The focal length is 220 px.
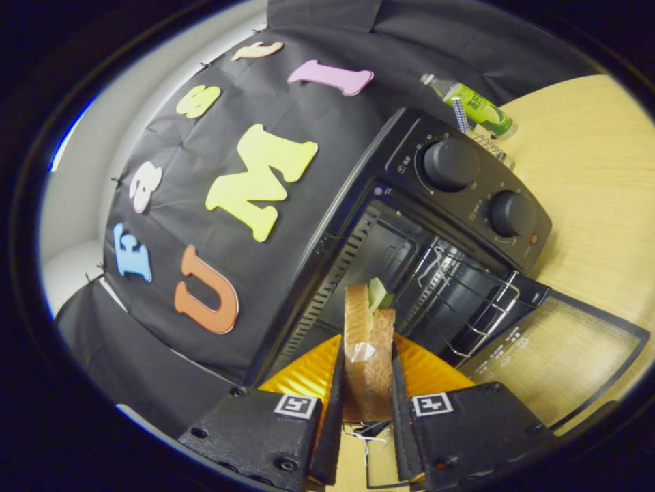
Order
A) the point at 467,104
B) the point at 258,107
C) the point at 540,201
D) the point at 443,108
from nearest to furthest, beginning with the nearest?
the point at 540,201 → the point at 467,104 → the point at 443,108 → the point at 258,107

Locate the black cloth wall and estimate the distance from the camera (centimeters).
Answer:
(211,274), 70.0 centimeters

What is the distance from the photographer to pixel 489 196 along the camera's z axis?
11.4cm

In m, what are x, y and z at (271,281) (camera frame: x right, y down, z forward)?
(-0.168, 0.119, 0.644)

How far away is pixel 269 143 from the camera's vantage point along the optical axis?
0.64 m

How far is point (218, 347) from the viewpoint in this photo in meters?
0.72

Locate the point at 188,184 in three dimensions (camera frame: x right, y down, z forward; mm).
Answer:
(-558, -273, 722)

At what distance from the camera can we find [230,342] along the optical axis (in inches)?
27.85

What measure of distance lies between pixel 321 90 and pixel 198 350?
1217mm

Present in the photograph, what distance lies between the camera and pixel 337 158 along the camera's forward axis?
0.58 metres

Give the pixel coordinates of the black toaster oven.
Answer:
[464, 198]

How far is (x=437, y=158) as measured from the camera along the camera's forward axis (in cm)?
10.0

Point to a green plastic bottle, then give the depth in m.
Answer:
(474, 106), 0.228 m

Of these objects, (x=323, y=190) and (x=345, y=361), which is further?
(x=323, y=190)

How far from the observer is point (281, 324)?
13.8 cm

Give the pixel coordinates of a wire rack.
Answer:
(470, 300)

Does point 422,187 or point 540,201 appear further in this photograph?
point 540,201

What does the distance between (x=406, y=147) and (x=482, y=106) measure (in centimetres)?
29.9

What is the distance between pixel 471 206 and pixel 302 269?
0.367 ft

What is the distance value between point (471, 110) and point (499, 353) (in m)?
0.39

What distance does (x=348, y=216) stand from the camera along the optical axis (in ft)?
0.39

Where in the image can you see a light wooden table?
(607, 205)
